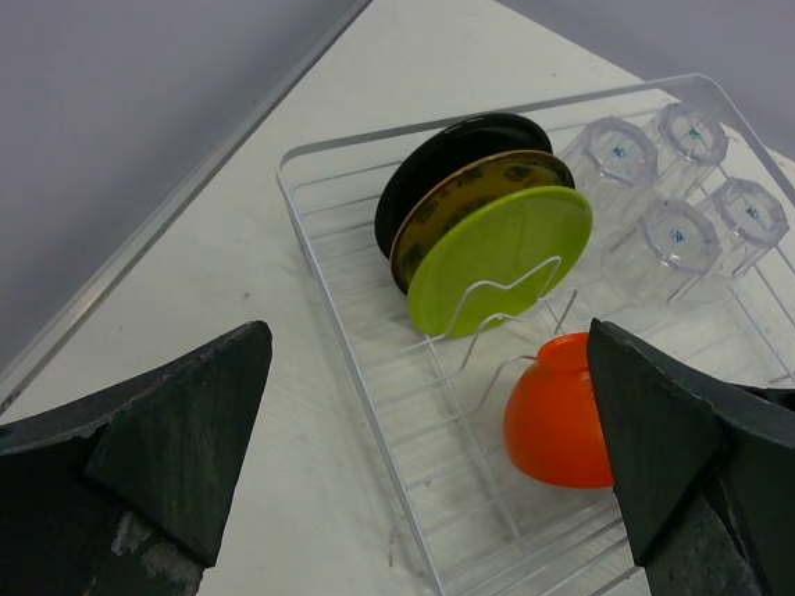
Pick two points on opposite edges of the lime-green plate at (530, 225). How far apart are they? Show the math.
True span ≈ 14.6 cm
Edge pixels: (419, 327), (580, 193)
Apparent span = √((580 − 419)² + (327 − 193)²) = 209 px
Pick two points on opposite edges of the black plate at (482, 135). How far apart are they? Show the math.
True span ≈ 12.5 cm
Edge pixels: (375, 218), (530, 120)
Apparent span = √((530 − 375)² + (218 − 120)²) = 183 px
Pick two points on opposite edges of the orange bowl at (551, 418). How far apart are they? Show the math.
True span ≈ 8.1 cm
Edge pixels: (539, 349), (563, 485)
Apparent span = √((563 − 539)² + (485 − 349)²) = 138 px
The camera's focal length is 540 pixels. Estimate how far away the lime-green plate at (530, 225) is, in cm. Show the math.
Distance = focal length × true span ÷ apparent span = 540 × 14.6 ÷ 209 = 37.7 cm
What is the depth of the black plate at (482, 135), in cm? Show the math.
Distance = focal length × true span ÷ apparent span = 540 × 12.5 ÷ 183 = 36.9 cm
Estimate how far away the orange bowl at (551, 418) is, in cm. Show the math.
Distance = focal length × true span ÷ apparent span = 540 × 8.1 ÷ 138 = 31.7 cm
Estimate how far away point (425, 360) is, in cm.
42.0
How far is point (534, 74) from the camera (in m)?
0.608
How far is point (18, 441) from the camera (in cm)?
7.2
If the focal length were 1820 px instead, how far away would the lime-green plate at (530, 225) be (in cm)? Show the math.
Distance = focal length × true span ÷ apparent span = 1820 × 14.6 ÷ 209 = 127.1 cm
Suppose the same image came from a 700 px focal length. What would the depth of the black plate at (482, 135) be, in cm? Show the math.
Distance = focal length × true span ÷ apparent span = 700 × 12.5 ÷ 183 = 47.8 cm
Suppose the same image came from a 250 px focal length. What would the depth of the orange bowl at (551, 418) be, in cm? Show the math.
Distance = focal length × true span ÷ apparent span = 250 × 8.1 ÷ 138 = 14.7 cm
